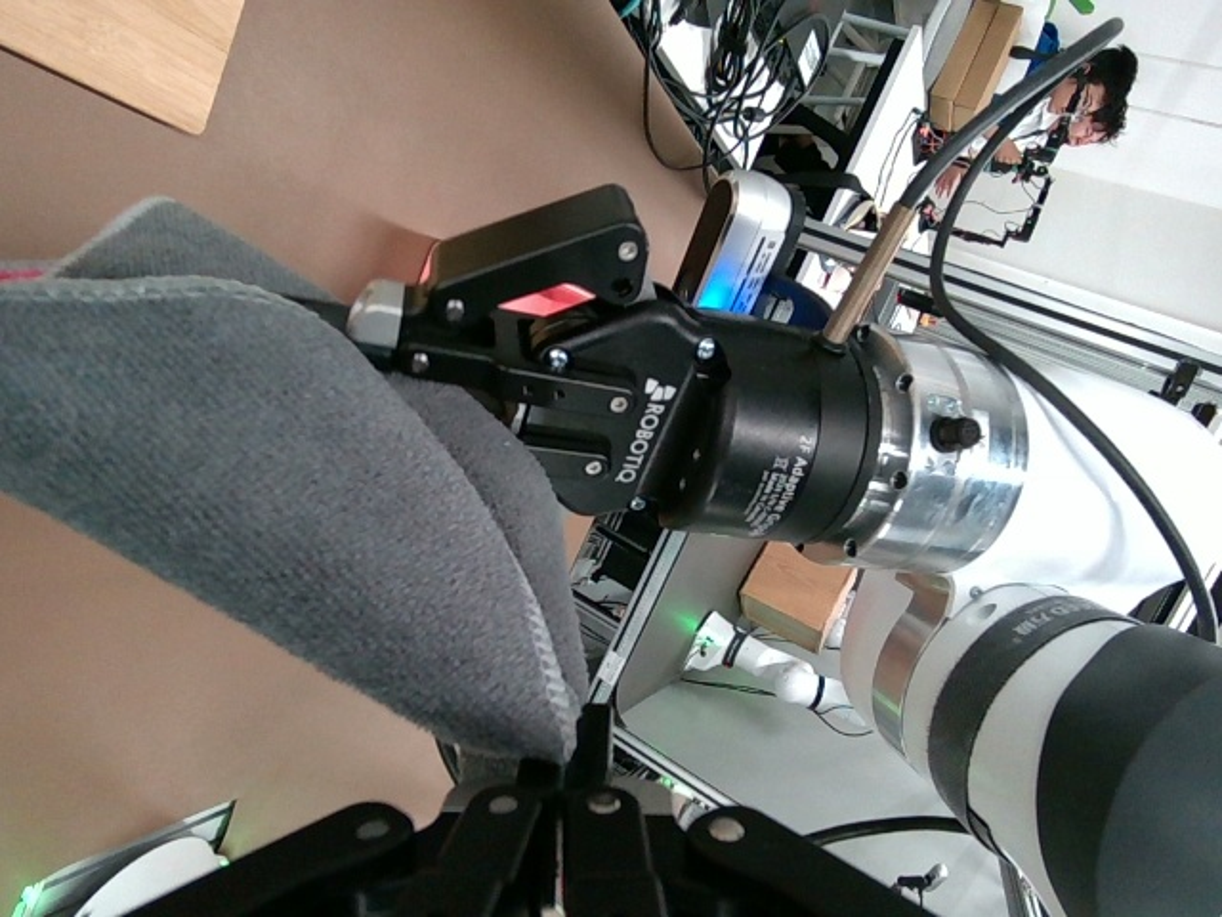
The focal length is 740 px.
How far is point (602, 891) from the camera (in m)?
0.09
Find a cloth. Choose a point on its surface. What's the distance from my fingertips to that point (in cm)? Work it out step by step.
Where the fingertips would meet: pixel (570, 746), depth ≈ 16.4 cm
Cloth: pixel (268, 516), depth ≈ 13.0 cm
Forward = object depth - fingertip depth = 13.0 - 16.4 = -3.4 cm
Right of the fingertips ≈ -5.1 cm
Down from the fingertips ≈ -5.3 cm
Total distance = sqrt(forward^2 + right^2 + down^2) = sqrt((-3.4)^2 + (-5.1)^2 + (-5.3)^2) = 8.1 cm
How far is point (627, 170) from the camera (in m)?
0.92
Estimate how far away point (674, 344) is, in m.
0.22
